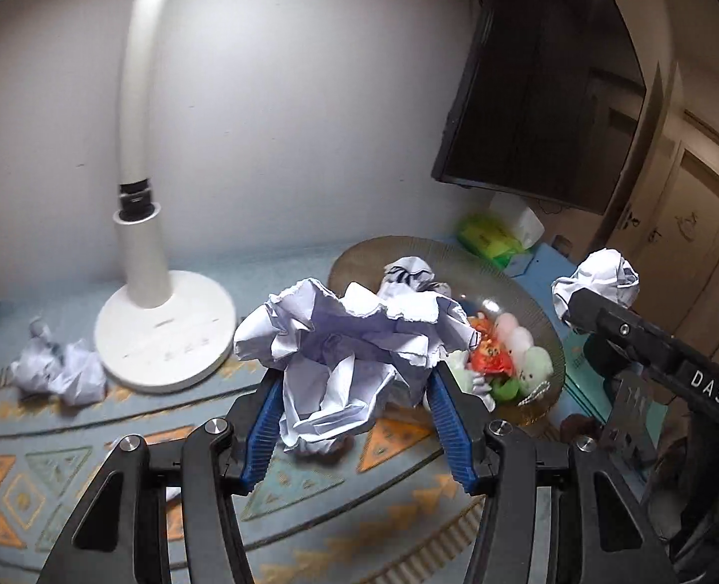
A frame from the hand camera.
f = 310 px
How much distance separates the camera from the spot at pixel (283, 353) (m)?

The camera is 0.092 meters from the spot at pixel (283, 353).

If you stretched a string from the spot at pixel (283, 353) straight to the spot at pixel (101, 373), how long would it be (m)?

My estimate is 0.232 meters.

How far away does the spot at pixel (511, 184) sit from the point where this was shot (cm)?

41.5 centimeters or so.

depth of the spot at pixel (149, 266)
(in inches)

The depth is 9.6 inches.

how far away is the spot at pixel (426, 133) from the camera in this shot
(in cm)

Close to 41.1 centimeters.

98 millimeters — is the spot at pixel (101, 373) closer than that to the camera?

no

